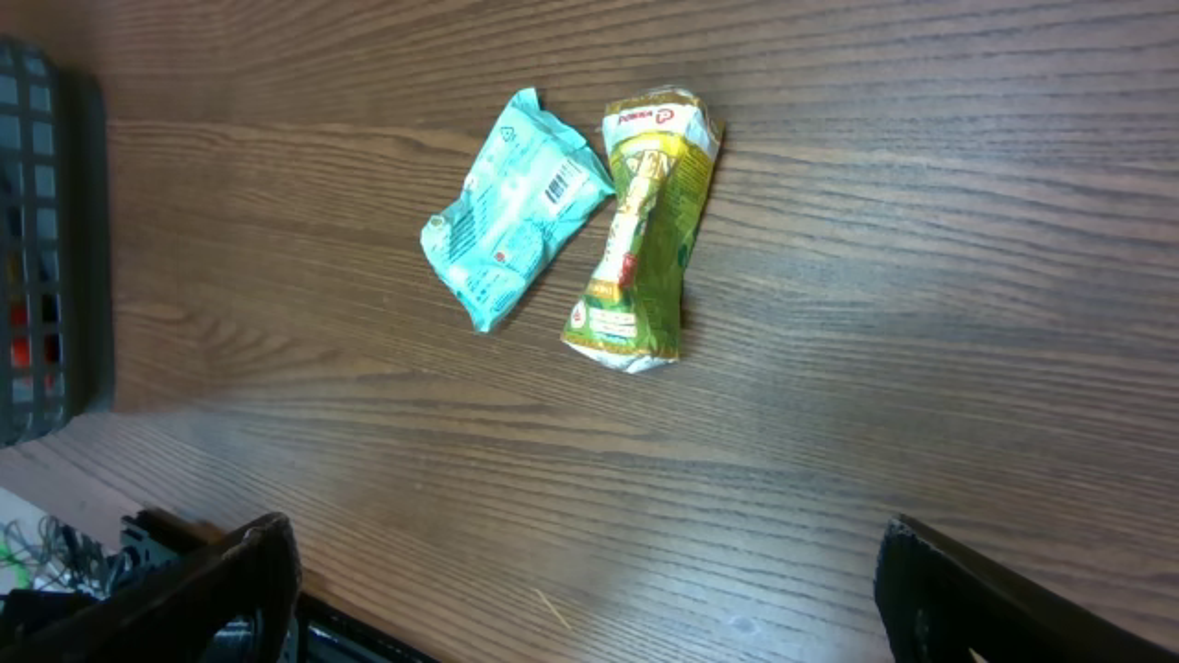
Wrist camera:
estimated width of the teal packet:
7.2 centimeters
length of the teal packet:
11.4 centimeters
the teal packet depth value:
33.7 centimeters
